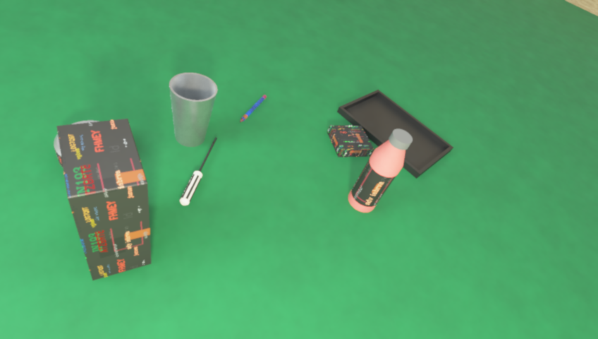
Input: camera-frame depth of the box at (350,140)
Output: 69.2 cm
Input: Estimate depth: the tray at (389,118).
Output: 80.9 cm
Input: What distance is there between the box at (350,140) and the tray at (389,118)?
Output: 16.7 cm
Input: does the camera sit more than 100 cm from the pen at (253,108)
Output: Nope
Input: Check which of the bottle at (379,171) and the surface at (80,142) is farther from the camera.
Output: The bottle at (379,171)
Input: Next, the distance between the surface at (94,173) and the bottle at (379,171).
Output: 36.9 cm
